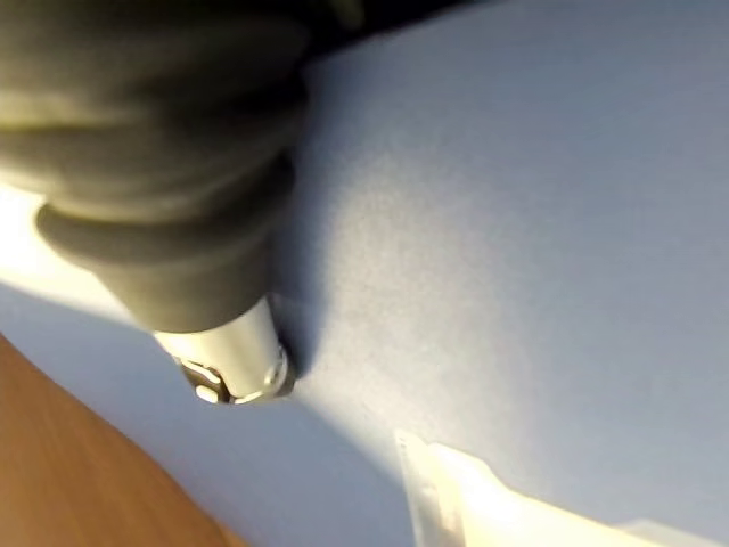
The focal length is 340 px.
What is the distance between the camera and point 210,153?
0.06 metres

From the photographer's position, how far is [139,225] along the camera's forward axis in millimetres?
63

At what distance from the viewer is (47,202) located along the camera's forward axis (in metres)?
0.06

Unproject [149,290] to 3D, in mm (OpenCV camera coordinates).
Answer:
(-44, 1, 75)

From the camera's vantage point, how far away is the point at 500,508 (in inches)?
6.51

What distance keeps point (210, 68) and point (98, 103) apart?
0.051ft

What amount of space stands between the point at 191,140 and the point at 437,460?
16.3 centimetres

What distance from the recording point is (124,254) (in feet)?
0.22

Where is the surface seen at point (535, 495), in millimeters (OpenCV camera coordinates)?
(78, 89, 146)

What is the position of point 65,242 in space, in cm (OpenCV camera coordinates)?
(-5.5, -0.8, 6.7)

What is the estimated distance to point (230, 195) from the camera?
64mm

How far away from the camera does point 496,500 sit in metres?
0.16

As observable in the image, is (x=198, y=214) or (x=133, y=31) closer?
(x=133, y=31)

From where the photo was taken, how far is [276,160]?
2.76 inches

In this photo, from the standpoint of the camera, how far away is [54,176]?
0.180 feet

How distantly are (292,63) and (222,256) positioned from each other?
0.04 m

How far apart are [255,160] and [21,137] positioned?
0.03m

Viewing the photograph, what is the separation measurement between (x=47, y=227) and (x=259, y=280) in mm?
45

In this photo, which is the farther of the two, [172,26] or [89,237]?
[89,237]

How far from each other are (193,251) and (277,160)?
2.5cm
